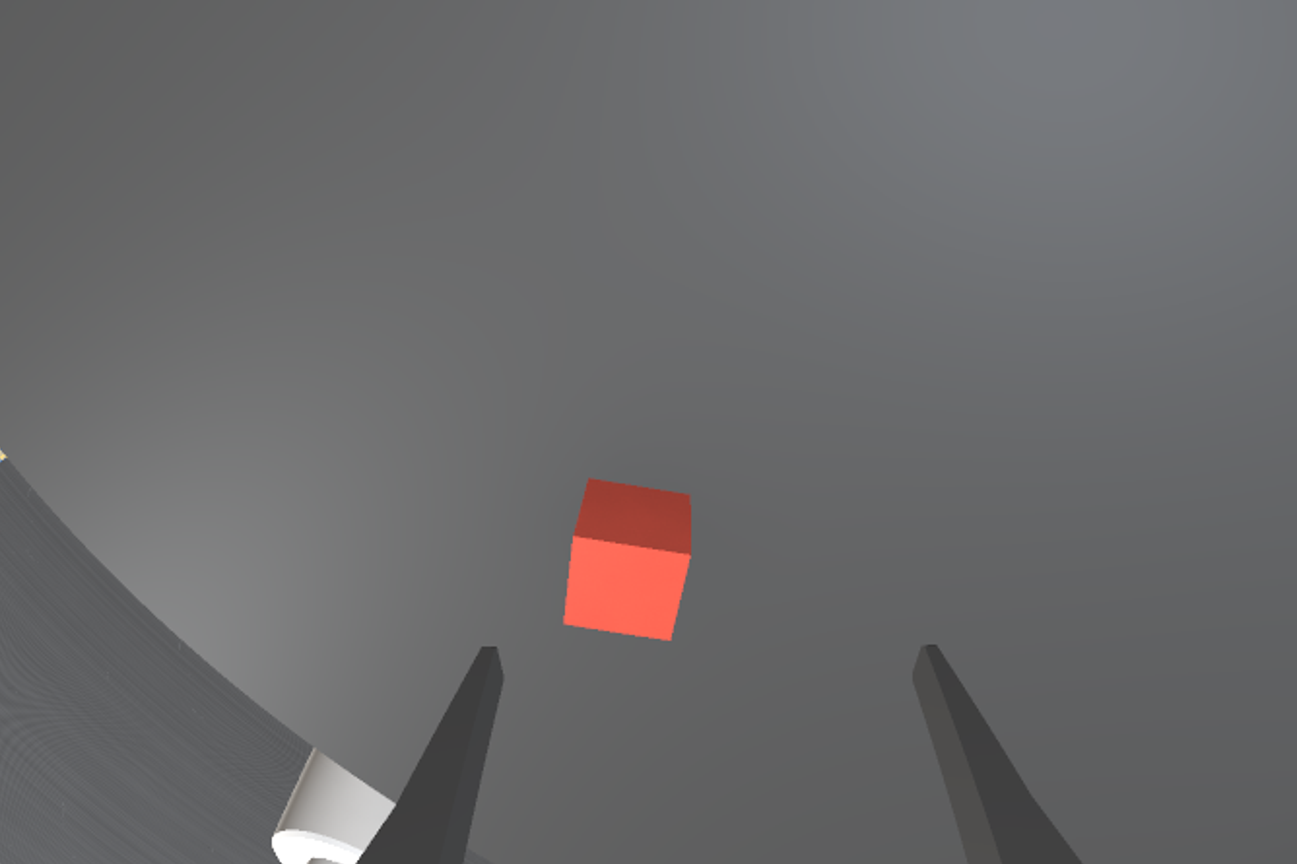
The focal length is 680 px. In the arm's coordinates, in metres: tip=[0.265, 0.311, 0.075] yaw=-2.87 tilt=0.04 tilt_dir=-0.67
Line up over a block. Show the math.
Block: pixel (628, 560)
Where the gripper would land: (706, 503)
Error right in the picture: about -0.023 m
Error up in the picture: about 0.001 m
Picture right, in the arm's axes = (cos(yaw), sin(yaw)) = (cos(-2.87), sin(-2.87)) = (-0.963, -0.268)
Picture up, in the arm's axes = (-sin(yaw), cos(yaw)) = (0.268, -0.963)
Move = error right * picture right + error up * picture up = -0.023 * (-0.963, -0.268) + 0.001 * (0.268, -0.963) = (0.022, 0.005) m
New position = tip + move = (0.265, 0.311) + (0.022, 0.005) = (0.287, 0.316) m
Distance to move = sqrt(0.022^2 + 0.005^2) = 0.023 m
Already lined up (within 0.02 m)? 0.023 >= 0.02, so no
